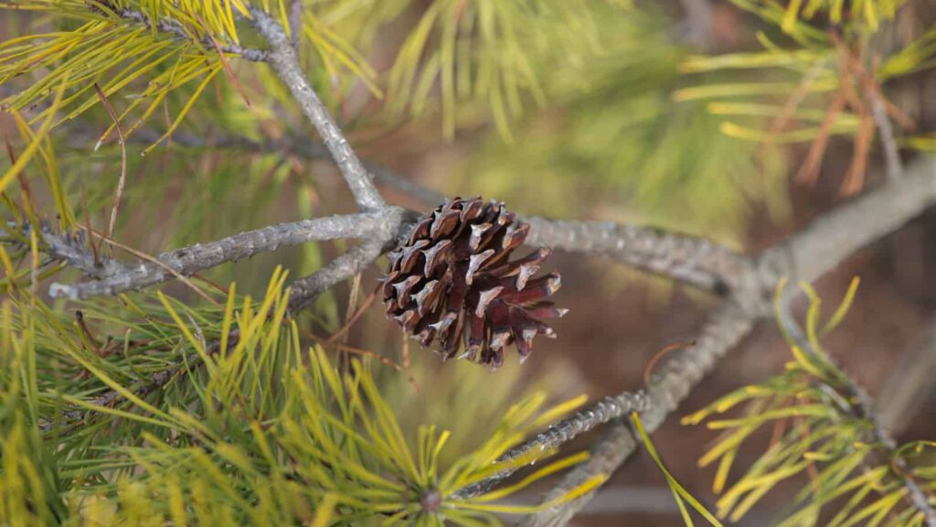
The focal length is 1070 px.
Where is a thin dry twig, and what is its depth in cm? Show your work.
Pixel: (232, 252)
Opposite edges: (52, 295), (400, 213)
Span in pixels = sqrt((400 - 52)^2 + (295 - 213)^2) = 358 px
Physical span ≈ 10.5 cm
Distance from the camera = focal length * physical span / span in pixels = 1070 * 10.5 / 358 = 31.4 cm
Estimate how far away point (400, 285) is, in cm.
34.4
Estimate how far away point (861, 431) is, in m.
0.41
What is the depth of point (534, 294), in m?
0.37
